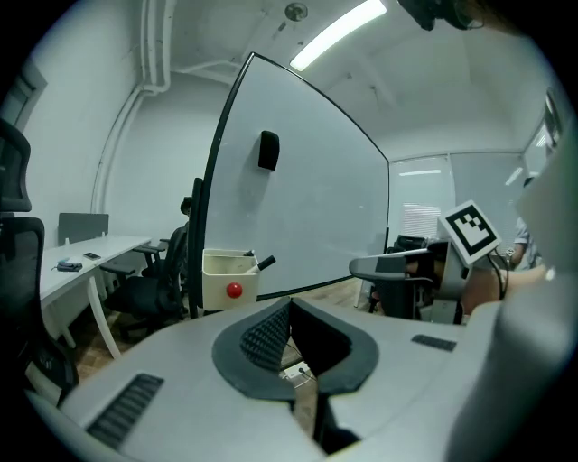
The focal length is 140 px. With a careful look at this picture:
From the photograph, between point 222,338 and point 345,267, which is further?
point 345,267

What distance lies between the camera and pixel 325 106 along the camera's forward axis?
19.45 inches

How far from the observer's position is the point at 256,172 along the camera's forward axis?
0.359m

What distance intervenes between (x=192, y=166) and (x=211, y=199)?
1.939 metres

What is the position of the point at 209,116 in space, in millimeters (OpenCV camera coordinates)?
(-1260, -1807, 1594)

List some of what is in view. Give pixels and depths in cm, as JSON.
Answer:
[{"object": "box", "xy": [227, 275], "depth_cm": 24.3}, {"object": "dark whiteboard marker", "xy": [264, 263], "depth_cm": 28.2}]

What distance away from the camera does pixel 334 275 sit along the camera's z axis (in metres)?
0.590

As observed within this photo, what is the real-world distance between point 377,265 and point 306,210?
0.341 m

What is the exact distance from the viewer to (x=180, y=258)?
98.7cm

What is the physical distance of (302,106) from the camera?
0.424 meters

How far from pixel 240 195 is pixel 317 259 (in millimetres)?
358

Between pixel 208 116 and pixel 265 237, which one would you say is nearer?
pixel 265 237

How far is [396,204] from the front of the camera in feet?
6.171

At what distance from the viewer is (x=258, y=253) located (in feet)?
1.252

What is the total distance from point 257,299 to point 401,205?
8.091ft

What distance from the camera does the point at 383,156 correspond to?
877 millimetres

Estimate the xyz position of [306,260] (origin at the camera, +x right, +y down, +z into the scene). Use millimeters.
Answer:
(64, 106, 483)

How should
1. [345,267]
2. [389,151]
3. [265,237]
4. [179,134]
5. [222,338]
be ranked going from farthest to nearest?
[389,151]
[179,134]
[345,267]
[265,237]
[222,338]
